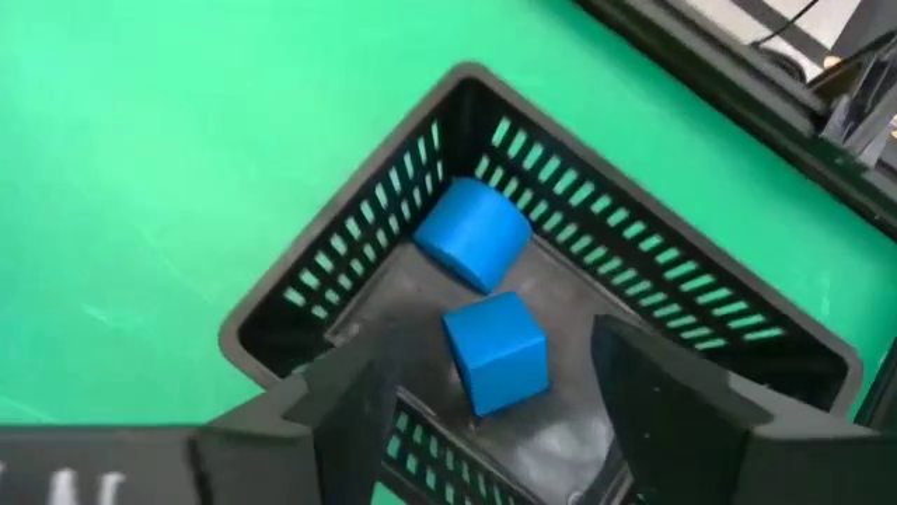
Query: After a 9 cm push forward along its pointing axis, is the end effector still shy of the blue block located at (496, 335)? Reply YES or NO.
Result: NO
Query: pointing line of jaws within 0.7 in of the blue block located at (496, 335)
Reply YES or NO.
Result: NO
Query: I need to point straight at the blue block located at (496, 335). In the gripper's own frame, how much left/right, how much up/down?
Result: 0.6 cm to the right, 2.7 cm down
